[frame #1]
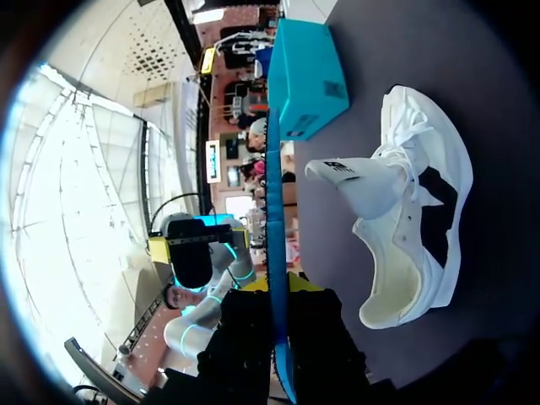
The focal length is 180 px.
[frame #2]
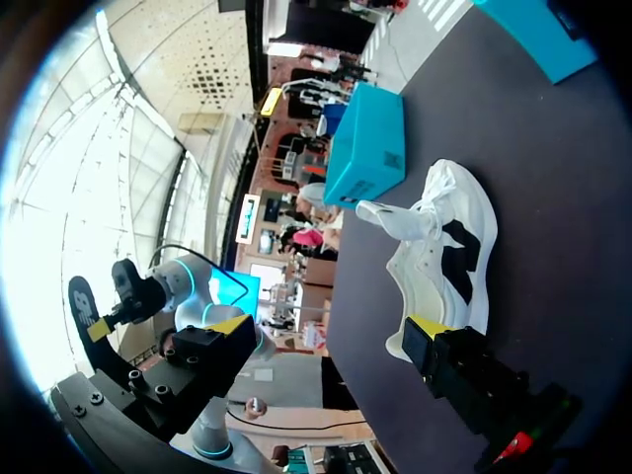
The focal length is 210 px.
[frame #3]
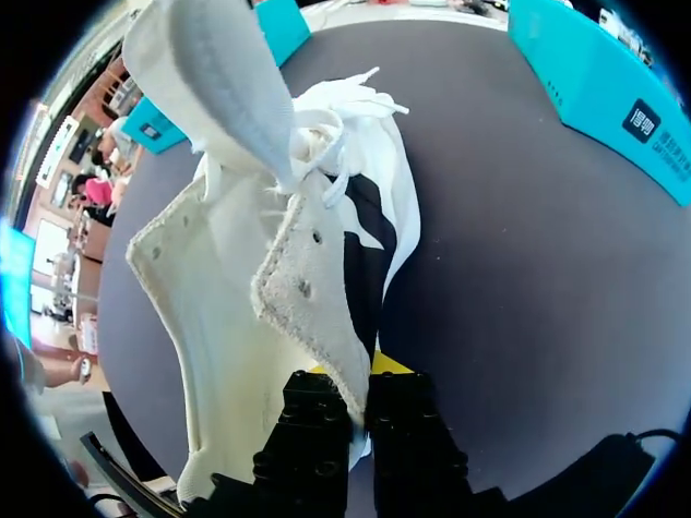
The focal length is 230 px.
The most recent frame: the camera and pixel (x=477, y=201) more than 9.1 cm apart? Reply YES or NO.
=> YES
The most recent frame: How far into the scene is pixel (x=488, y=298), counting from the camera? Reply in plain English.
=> Somewhere near 12.7 cm.
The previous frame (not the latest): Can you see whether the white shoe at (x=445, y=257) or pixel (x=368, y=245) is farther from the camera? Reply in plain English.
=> The more distant is pixel (x=368, y=245).
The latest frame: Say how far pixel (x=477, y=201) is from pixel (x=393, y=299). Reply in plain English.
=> Close to 9.4 cm.
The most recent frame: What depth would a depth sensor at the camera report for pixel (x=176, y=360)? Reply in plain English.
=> I'd estimate 19.8 cm.
